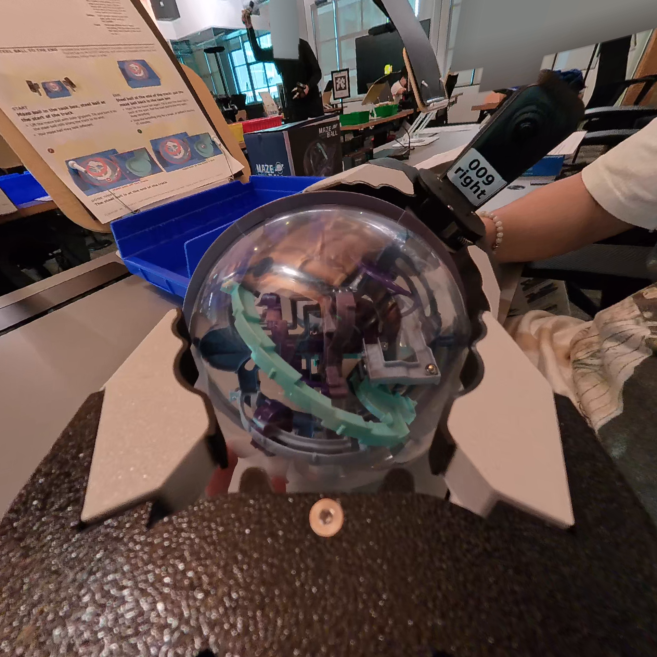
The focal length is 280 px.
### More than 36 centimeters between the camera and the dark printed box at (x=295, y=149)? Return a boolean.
True

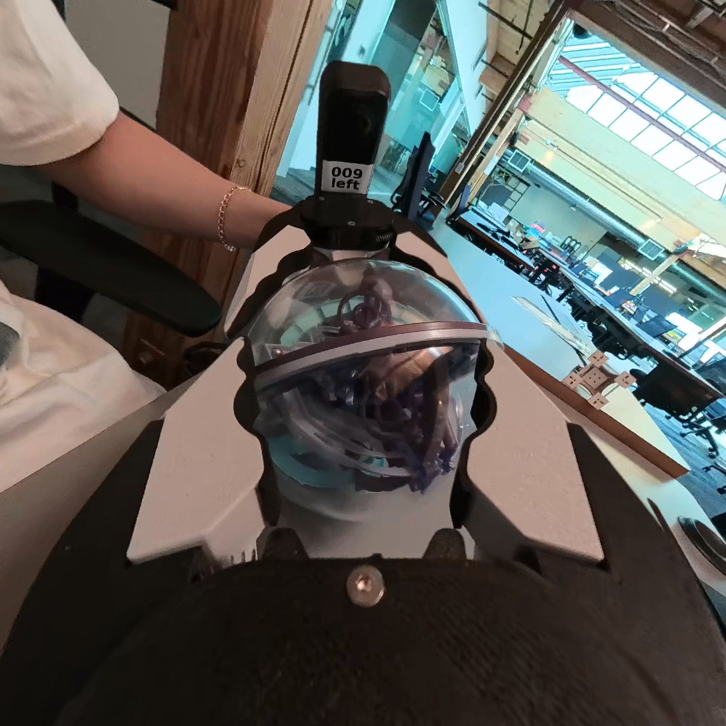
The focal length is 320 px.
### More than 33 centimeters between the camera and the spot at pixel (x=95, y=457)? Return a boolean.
False

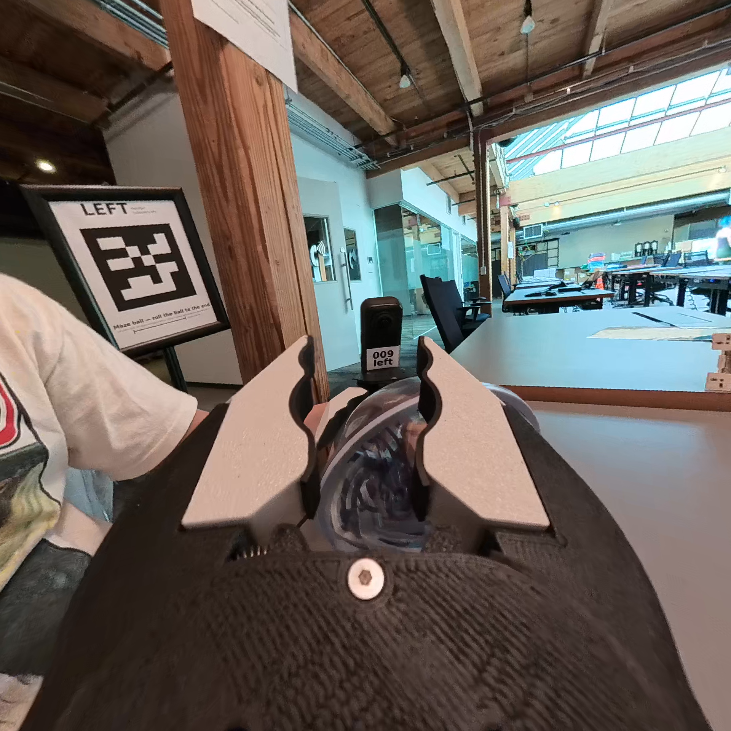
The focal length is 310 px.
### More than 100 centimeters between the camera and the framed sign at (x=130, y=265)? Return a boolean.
False

